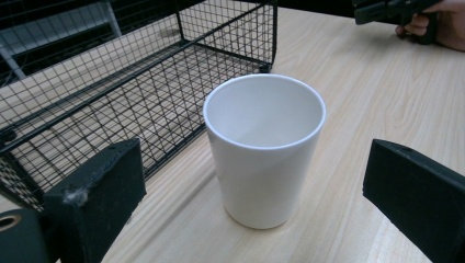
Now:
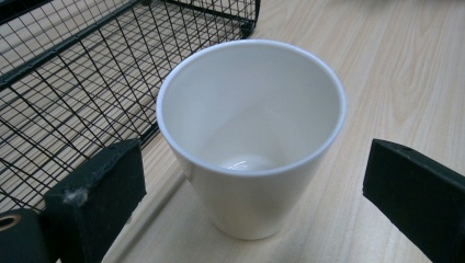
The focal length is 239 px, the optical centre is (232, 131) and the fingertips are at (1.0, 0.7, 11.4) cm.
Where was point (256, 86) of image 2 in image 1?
[267, 107]
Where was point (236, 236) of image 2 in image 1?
[246, 225]
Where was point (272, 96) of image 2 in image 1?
[279, 116]
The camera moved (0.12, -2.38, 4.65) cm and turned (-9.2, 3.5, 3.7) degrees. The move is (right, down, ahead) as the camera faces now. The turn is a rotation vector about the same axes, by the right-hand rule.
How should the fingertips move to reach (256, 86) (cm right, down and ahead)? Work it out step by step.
Match in image 1: (267, 107)
Lens distortion: small
Without the rotation = (267, 107) rotated by (9.2, -3.5, -3.7) degrees = (250, 66)
Parallax in y = 66 - 86 = -20 px
Pixels from centre = 66 - 131 = -65 px
Depth = (focal length * move down - pixels from centre * move ahead) / parallax = (239 * (-2.38) - (-65) * 4.65) / (-20) = (-568.82 - (-302.25)) / (-20) = -266.57 / (-20) = 13.3 cm
Right of the camera = (x - centre x) * depth / focal length = (256 - 232) * 13.3 / 239 = 1.3 cm
Down from the camera = (y - centre y) * depth / focal length = (86 - 131) * 13.3 / 239 = -2.5 cm
From the fingertips = (right, down, depth) - fingertips = (1.3, -2.5, 13.3) - (1.0, 0.7, 11.4) = (0.3, -3.2, 1.9) cm
If I closed now, would that point be between the fingertips? no
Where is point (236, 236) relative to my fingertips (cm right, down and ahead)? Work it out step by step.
Match in image 1: (246, 225)
Lens distortion: small
Without the rotation = (246, 225) rotated by (9.2, -3.5, -3.7) degrees = (236, 182)
Parallax in y = 182 - 236 = -54 px
Pixels from centre = 182 - 131 = 51 px
Depth = (focal length * move down - pixels from centre * move ahead) / parallax = (239 * (-2.38) - 51 * 4.65) / (-54) = (-568.82 - 237.15) / (-54) = -805.97 / (-54) = 14.9 cm
Right of the camera = (x - centre x) * depth / focal length = (236 - 232) * 14.9 / 239 = 0.2 cm
Down from the camera = (y - centre y) * depth / focal length = (236 - 131) * 14.9 / 239 = 6.5 cm
From the fingertips = (right, down, depth) - fingertips = (0.2, 6.5, 14.9) - (1.0, 0.7, 11.4) = (-0.8, 5.8, 3.5) cm
If I closed now, would that point be between the fingertips? no
